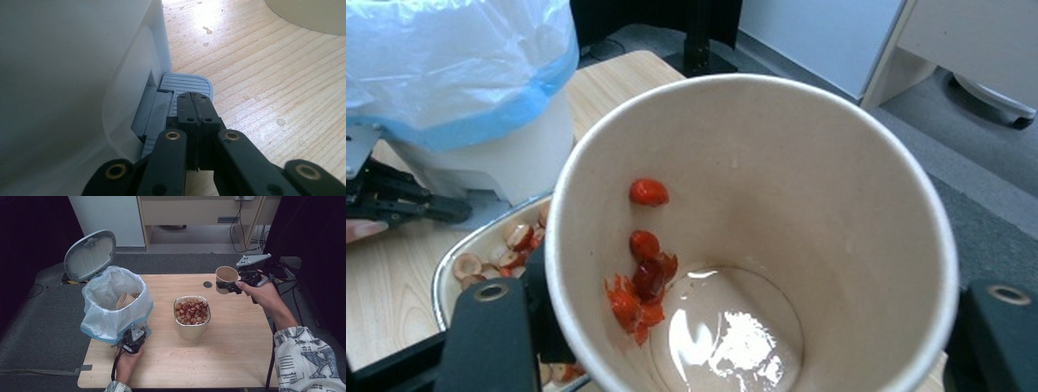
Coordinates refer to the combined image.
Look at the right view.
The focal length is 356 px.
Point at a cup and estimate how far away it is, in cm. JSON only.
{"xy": [771, 237], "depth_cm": 14.6}
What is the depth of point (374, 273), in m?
0.37
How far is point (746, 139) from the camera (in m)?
0.11
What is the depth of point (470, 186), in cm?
40.2
